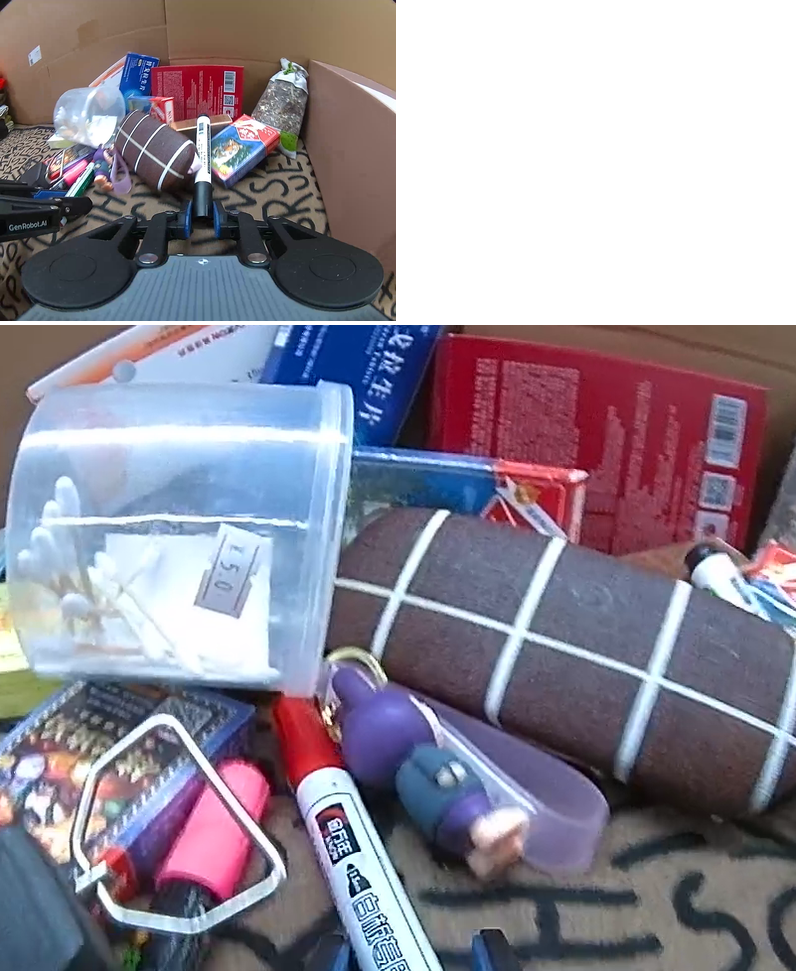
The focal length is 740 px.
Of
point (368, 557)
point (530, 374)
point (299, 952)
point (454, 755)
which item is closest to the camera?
point (299, 952)

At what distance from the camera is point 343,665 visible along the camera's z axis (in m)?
0.223

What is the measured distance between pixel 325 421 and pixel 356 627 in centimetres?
7.0

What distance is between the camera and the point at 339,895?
0.156 meters

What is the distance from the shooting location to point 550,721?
204mm

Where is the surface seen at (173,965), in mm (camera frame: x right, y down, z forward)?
(-49, 67, 144)

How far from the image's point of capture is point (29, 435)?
0.553 feet

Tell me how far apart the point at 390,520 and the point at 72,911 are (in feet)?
0.533

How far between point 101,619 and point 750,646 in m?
0.176

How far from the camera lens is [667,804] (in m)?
0.207

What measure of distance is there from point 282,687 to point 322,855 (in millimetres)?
45

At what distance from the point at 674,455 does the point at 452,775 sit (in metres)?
0.181

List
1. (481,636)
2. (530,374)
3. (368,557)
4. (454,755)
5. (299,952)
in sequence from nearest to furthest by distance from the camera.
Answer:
(299,952)
(454,755)
(481,636)
(368,557)
(530,374)

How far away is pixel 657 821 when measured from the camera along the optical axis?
0.661 feet

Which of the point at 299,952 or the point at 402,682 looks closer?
the point at 299,952

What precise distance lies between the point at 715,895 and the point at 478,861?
0.069 metres

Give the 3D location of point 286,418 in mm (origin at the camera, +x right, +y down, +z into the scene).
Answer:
(-28, -58, 179)

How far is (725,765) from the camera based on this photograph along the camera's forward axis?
19.2 centimetres

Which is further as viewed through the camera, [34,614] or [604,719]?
[604,719]

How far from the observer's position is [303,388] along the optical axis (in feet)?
0.631

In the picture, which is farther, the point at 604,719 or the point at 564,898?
the point at 604,719

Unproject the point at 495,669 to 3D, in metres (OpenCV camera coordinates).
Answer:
(0.027, 0.006, 0.209)

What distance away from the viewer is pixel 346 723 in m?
0.196
